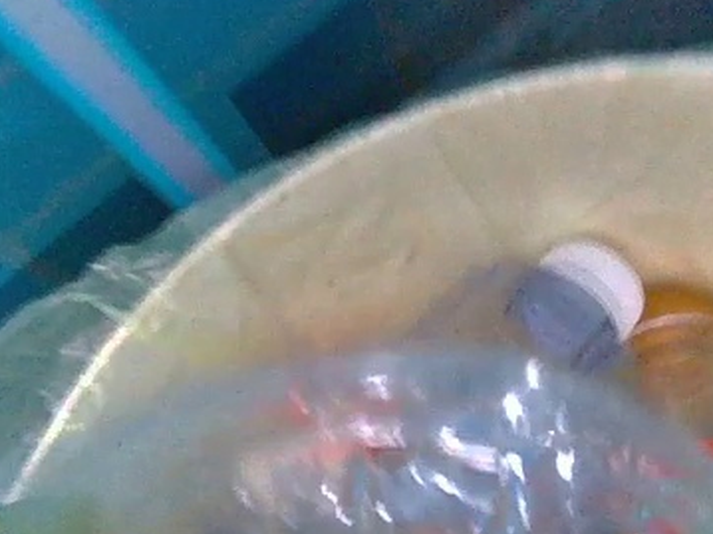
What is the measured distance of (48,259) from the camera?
0.191m

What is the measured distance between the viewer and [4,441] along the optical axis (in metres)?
0.160

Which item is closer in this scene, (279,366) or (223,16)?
(223,16)

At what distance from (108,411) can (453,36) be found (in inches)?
5.59

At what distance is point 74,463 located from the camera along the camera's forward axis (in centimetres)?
16.1

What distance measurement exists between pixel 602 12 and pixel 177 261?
185 mm

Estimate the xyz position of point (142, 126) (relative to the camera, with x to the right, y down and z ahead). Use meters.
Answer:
(-0.049, -0.033, 0.179)

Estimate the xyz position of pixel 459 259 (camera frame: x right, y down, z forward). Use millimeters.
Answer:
(29, -2, 213)

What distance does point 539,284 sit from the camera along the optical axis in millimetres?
217

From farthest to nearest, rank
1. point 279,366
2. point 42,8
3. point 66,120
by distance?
point 279,366
point 66,120
point 42,8

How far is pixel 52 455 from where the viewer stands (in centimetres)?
16.0

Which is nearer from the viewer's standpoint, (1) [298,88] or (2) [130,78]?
(2) [130,78]

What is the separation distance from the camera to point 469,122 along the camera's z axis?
16.8 centimetres

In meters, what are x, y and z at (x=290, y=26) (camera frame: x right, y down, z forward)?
(-0.016, -0.058, 0.186)

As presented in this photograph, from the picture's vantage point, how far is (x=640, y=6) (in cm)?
28.3

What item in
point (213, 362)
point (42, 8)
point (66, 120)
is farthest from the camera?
point (213, 362)

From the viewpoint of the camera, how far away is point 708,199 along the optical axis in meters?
0.191

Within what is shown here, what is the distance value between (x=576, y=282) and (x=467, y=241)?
0.035 metres

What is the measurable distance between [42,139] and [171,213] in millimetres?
47

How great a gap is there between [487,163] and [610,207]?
4.1 centimetres

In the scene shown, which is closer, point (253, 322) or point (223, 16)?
point (223, 16)

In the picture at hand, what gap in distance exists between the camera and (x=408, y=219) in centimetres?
19.3

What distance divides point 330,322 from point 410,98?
7.4 cm
